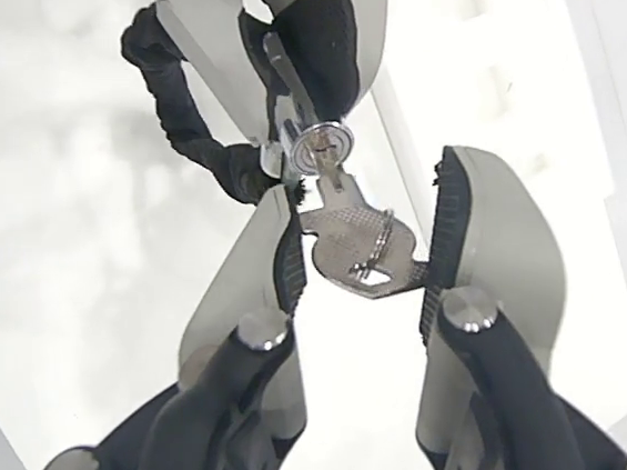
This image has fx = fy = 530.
Q1. What gripper opening do I need for the small metal key?
A1. ~2.7 centimetres

